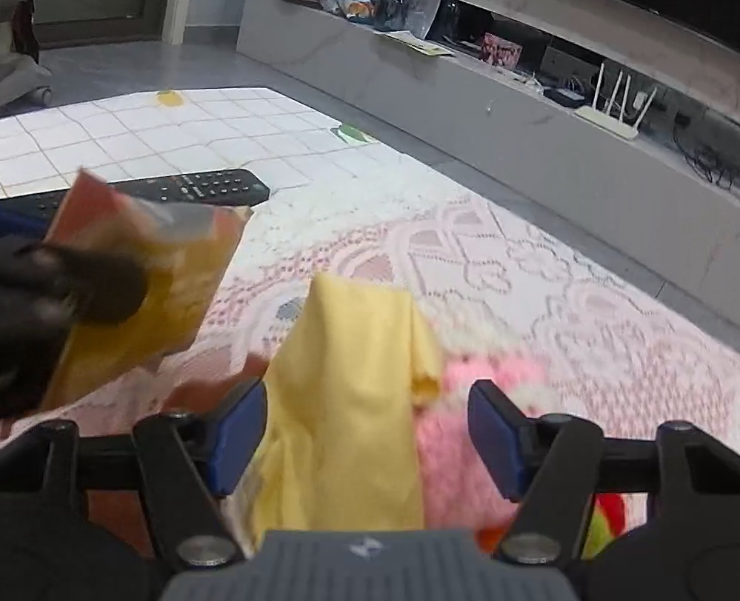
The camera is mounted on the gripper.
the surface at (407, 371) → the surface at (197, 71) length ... 2.09 m
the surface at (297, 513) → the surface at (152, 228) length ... 0.09 m
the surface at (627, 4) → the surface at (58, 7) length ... 2.21 m
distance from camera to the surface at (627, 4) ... 1.42 m
